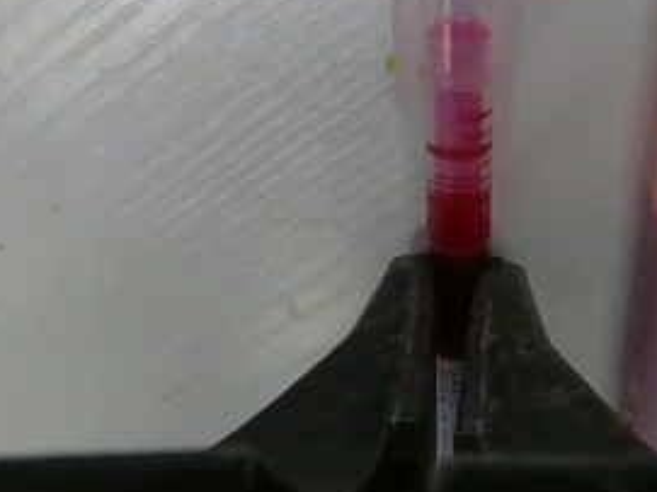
(1) Tell which is farther away: point (527, 381) or point (64, 299).
Solution: point (64, 299)
(2) What's the camera depth reading for point (367, 71)?
Solution: roughly 137 millimeters
(3) How far is point (231, 204) from where the picture was taken?
Solution: roughly 151 millimeters
(4) Is it point (30, 386) or point (389, 255) that's farther from the camera?
Solution: point (30, 386)
